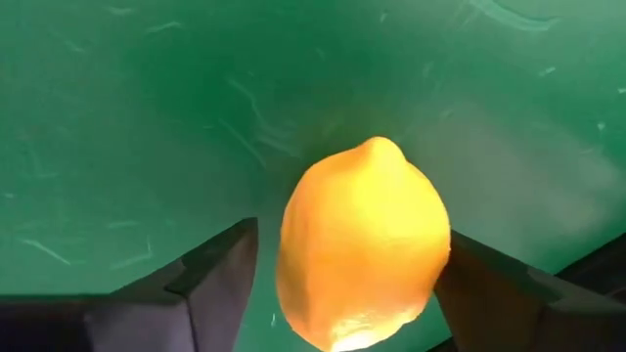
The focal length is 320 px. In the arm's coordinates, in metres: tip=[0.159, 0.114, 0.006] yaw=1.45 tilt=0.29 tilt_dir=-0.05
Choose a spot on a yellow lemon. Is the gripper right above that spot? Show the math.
Yellow lemon: pixel (364, 253)
Where the gripper would land: (345, 231)
Error right in the image: about 0.001 m
Error up in the image: about 0.019 m (measured parallel to the ground, though from here the point appears below the landing spot)
Image right, in the arm's axes = (cos(yaw), sin(yaw)) = (cos(1.45), sin(1.45)) = (0.121, 0.993)
Image up, in the arm's axes = (-sin(yaw), cos(yaw)) = (-0.993, 0.121)
Move = error right * image right + error up * image up = 0.001 * (0.121, 0.993) + 0.019 * (-0.993, 0.121) = (-0.019, 0.003) m
New position = tip + move = (0.159, 0.114) + (-0.019, 0.003) = (0.140, 0.117) m
Distance to move = sqrt((-0.019)^2 + 0.003^2) = 0.019 m
Lined up (within 0.02 m)? 0.019 < 0.02, so yes
